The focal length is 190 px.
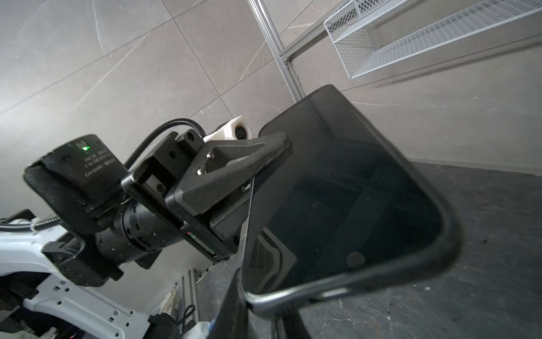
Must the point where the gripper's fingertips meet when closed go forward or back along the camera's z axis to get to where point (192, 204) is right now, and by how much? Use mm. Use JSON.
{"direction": "forward", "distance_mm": 29}

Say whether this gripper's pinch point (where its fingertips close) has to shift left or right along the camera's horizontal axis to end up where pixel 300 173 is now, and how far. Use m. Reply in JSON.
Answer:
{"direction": "right", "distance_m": 0.021}

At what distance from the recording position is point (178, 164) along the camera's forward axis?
15.0 cm

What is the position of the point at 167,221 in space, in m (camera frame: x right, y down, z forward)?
(-0.067, 0.035, 0.137)

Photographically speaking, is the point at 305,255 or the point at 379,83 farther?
the point at 379,83

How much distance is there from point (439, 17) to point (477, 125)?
0.720ft

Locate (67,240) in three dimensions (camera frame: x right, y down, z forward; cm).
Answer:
(-18.3, 6.2, 17.9)

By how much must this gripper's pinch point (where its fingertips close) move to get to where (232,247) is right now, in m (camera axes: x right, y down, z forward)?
(-0.022, 0.003, 0.046)

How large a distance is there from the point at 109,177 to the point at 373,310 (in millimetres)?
426

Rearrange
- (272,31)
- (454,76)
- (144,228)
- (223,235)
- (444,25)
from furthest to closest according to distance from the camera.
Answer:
(272,31) → (454,76) → (444,25) → (144,228) → (223,235)

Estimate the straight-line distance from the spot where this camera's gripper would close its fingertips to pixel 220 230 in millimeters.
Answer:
49

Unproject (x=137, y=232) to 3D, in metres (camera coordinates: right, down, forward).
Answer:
(-0.103, 0.048, 0.157)

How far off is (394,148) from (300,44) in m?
0.666

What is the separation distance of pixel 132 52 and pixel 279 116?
0.617m

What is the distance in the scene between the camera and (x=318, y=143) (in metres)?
0.114

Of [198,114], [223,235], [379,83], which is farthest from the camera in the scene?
[198,114]

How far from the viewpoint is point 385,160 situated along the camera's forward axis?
0.077 metres

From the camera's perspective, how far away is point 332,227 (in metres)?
0.072

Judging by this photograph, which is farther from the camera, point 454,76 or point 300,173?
point 454,76

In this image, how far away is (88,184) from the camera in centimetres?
16.0

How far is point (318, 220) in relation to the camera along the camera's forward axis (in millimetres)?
78

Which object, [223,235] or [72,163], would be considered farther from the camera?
[72,163]

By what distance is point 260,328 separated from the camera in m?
0.407

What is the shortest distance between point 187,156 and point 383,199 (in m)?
0.143

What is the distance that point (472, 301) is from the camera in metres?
0.274

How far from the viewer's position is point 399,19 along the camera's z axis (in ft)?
1.299

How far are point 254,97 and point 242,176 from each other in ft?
2.132
